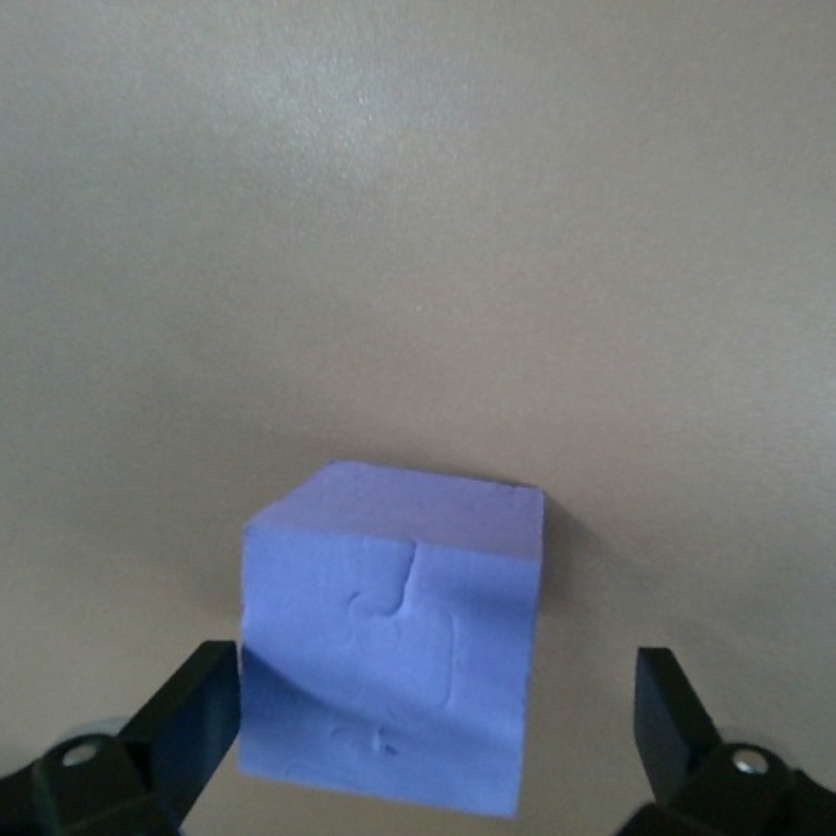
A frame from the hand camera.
From the hand camera's perspective, the purple block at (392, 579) is offset from the gripper centerline by 3.6 centimetres up.
With respect to the gripper tips, the lateral displacement of the purple block is 0.6 centimetres left.
